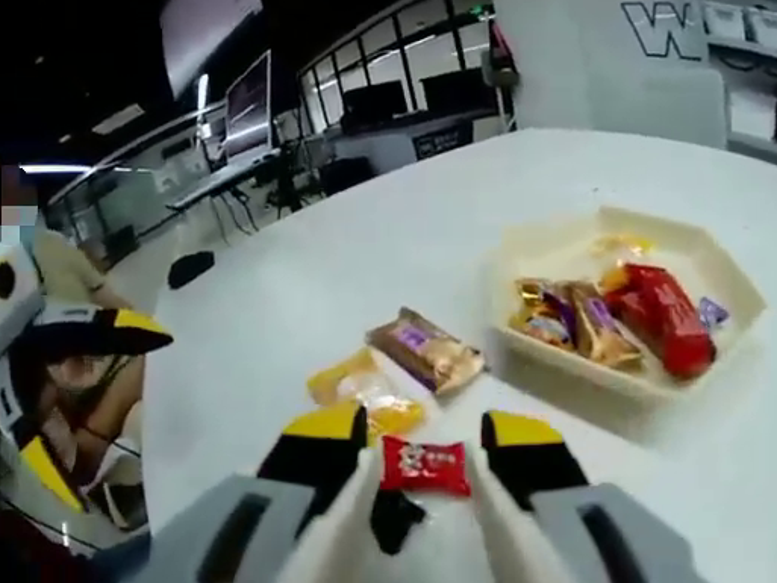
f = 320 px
Suppose a sheet of paper hides the photo's right half. Would most of the cream hexagonal tray at (553, 250) be hidden? -> Yes.
For the small red packet at (415, 467) and the brown packet at (439, 361) to be equally far from the camera by moving only the small red packet at (415, 467), should the small red packet at (415, 467) go away from the camera or toward the camera? -> Away from the camera.
Scanning this photo from top to bottom, which of the brown packet at (439, 361) or the small red packet at (415, 467) do you reach last? -> The small red packet.
Would it be correct to say the small red packet at (415, 467) sits farther from the lens than the brown packet at (439, 361)? -> No.
For the shortest reach from an image edge to the cream hexagonal tray at (553, 250), should the arm enter from the left or right edge? -> Right.
